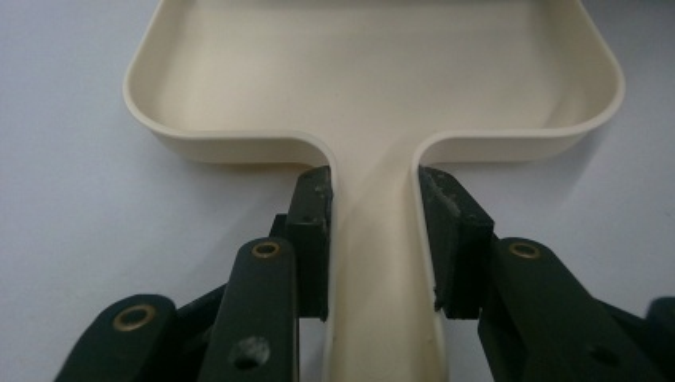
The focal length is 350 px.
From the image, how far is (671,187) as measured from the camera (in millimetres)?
123

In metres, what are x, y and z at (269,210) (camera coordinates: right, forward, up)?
(-0.025, 0.126, -0.007)

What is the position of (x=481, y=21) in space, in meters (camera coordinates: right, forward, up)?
(0.064, 0.153, 0.075)

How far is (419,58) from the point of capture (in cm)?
14.1

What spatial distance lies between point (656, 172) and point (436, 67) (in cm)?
8.9

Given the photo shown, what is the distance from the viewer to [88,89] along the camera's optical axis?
0.506 ft

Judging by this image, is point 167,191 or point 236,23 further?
point 236,23

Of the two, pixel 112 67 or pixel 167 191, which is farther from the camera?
pixel 112 67

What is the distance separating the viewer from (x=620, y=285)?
110 mm

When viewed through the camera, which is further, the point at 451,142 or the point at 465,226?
the point at 451,142

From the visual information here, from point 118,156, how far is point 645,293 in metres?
0.20

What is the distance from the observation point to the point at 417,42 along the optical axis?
5.76 inches

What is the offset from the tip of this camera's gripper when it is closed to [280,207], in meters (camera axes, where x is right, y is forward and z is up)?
(-0.030, 0.014, -0.004)

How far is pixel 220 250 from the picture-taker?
12.1 cm

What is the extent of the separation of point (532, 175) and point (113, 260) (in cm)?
15.5

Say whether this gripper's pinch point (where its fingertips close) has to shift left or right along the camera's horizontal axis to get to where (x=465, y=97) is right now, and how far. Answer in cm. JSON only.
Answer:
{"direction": "right", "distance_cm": 3.7}

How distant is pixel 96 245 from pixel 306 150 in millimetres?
89

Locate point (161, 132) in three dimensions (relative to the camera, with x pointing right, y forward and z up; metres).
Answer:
(-0.049, 0.095, 0.016)

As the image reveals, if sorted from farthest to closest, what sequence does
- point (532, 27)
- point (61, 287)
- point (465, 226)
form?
1. point (532, 27)
2. point (61, 287)
3. point (465, 226)

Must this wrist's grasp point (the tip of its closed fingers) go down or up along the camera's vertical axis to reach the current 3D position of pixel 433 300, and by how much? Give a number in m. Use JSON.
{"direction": "down", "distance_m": 0.023}

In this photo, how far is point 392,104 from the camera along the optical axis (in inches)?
4.96

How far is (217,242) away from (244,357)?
3.17 inches

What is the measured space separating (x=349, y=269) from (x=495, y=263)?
0.04 metres

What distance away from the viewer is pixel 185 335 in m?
0.06

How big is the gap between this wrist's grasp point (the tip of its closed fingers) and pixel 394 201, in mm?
11

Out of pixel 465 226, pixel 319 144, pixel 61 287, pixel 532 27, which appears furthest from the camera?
pixel 532 27

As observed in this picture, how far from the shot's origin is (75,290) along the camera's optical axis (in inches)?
4.63
